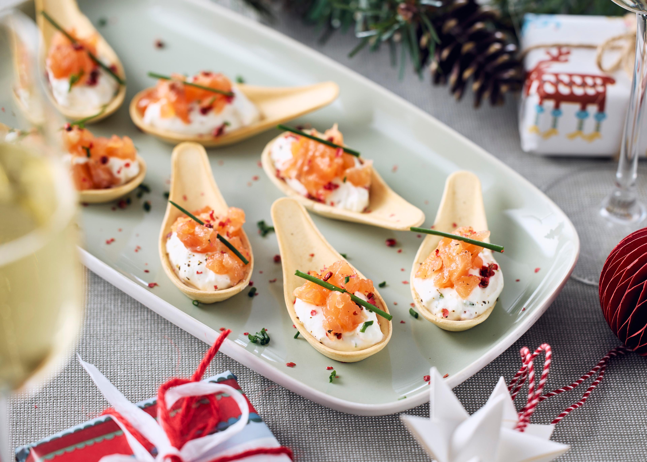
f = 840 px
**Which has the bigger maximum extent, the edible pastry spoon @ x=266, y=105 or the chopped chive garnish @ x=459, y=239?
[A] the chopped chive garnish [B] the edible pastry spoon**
[B] the edible pastry spoon

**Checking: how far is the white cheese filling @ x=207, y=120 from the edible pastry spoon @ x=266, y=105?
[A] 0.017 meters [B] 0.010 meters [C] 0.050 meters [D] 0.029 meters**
[D] 0.029 meters

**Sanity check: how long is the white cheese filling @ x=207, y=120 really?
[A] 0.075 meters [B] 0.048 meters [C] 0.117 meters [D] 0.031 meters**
[B] 0.048 meters

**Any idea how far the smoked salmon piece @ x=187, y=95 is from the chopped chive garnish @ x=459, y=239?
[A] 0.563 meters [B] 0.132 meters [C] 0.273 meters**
[B] 0.132 meters

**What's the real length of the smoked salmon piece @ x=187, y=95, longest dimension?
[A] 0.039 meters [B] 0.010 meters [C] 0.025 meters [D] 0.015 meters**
[A] 0.039 meters

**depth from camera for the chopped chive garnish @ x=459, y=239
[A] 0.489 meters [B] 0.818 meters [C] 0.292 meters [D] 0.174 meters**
[C] 0.292 meters

